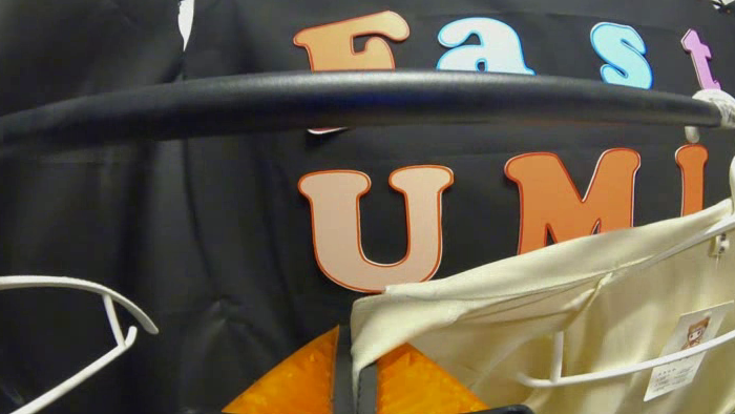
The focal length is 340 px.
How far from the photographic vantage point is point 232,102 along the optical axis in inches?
3.33

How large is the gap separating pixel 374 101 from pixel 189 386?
90.0 centimetres

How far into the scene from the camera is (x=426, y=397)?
8.6 centimetres

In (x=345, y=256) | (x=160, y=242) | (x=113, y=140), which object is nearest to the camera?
(x=113, y=140)

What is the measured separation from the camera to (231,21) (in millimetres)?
865

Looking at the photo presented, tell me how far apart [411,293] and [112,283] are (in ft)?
2.066

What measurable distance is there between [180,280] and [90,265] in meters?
0.294

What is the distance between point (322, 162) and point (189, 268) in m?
0.469

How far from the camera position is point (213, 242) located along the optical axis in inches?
32.79

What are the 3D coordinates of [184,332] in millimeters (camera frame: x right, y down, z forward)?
(-444, 368, 691)

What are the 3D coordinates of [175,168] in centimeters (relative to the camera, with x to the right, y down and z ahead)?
(-50.1, -10.2, 77.2)

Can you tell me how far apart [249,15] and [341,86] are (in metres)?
1.067

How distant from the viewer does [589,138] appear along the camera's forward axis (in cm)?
69.6

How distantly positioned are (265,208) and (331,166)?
8.68 inches

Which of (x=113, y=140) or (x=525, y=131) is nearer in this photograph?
(x=113, y=140)

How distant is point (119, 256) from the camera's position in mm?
527

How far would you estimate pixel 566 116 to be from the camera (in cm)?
10.5

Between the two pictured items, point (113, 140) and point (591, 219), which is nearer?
point (113, 140)

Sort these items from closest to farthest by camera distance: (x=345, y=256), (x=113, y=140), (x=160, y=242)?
1. (x=113, y=140)
2. (x=160, y=242)
3. (x=345, y=256)

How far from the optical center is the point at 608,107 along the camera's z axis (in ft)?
0.341

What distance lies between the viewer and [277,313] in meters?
0.866

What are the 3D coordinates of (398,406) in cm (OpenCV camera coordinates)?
(1.0, 6.7, 8.2)

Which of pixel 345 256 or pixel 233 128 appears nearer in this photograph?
pixel 233 128
